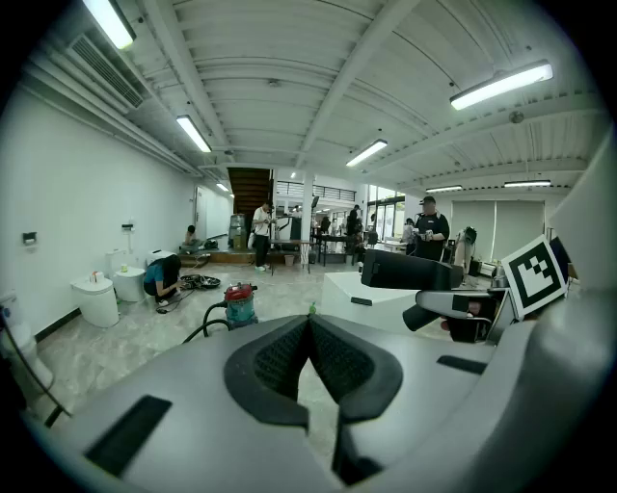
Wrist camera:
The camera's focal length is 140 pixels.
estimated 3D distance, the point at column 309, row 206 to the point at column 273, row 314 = 3.01m
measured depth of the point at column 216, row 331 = 1.24m
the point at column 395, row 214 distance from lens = 5.90m
